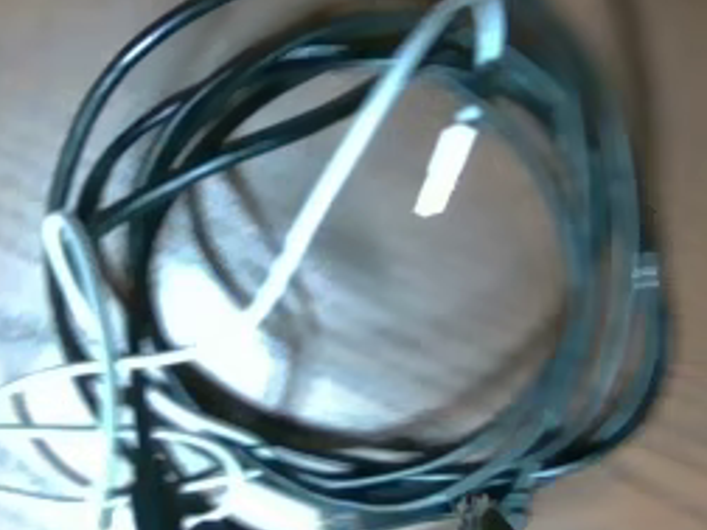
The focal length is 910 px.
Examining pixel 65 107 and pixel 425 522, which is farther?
pixel 425 522

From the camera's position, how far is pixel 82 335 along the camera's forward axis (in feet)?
0.919

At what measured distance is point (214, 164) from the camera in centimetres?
25.5

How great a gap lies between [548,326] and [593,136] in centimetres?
5.7

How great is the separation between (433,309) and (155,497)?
108 millimetres

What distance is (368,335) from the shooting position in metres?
0.277

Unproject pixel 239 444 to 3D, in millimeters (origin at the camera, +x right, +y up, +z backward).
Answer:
(-36, -57, -288)

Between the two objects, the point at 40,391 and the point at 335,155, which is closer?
the point at 335,155

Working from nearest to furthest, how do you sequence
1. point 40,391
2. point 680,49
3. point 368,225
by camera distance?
point 680,49, point 368,225, point 40,391

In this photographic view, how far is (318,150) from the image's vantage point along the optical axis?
262mm

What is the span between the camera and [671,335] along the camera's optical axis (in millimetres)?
270

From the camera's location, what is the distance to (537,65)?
0.251m

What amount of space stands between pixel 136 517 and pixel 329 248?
0.111 m

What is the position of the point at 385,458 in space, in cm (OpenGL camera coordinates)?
(1.0, -6.1, -28.9)

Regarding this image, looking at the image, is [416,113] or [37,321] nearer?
[416,113]

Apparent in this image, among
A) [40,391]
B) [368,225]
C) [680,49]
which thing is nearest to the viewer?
[680,49]

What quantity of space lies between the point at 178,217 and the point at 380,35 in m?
0.080

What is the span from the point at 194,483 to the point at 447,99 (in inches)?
5.74

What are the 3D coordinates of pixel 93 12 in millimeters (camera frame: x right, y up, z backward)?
(-74, 71, -256)

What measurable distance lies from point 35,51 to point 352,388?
0.451ft

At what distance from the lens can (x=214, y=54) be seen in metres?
0.257

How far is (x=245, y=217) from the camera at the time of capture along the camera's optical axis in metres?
0.270

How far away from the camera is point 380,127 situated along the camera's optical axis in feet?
0.847
